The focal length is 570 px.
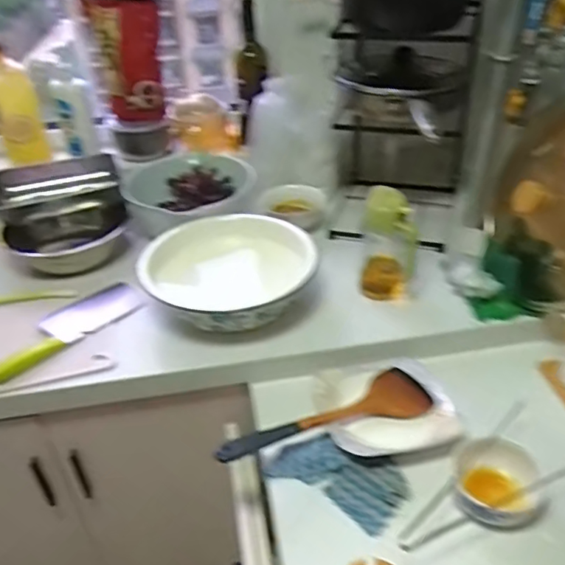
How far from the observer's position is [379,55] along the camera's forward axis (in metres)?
1.274

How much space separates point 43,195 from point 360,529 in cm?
90.4

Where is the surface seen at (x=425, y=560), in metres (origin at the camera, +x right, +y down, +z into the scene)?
(0.172, 0.333, 0.674)

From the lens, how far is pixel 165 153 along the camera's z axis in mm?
1338

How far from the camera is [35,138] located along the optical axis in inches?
53.34

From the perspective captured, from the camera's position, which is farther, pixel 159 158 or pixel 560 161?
pixel 159 158

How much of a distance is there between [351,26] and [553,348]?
0.650m

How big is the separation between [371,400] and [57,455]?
54.4 cm

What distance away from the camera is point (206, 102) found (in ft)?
4.225

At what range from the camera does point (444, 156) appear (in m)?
1.334

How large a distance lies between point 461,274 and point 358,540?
0.485m

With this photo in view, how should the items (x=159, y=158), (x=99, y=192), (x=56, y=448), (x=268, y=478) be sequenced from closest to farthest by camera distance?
(x=268, y=478)
(x=56, y=448)
(x=99, y=192)
(x=159, y=158)

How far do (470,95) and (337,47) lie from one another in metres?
0.289

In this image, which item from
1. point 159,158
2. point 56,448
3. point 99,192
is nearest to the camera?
point 56,448

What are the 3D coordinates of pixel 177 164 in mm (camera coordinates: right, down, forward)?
(-233, -259, 1273)

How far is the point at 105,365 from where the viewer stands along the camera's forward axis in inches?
35.19

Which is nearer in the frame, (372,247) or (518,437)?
(518,437)

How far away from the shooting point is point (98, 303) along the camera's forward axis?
106.4cm

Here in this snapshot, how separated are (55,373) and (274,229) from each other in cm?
49.5

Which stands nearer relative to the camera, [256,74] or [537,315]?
[537,315]

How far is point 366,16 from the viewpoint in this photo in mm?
1010

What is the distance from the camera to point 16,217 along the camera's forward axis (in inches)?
45.05

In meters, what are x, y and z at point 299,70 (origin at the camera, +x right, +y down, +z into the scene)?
(0.035, -0.447, 1.233)
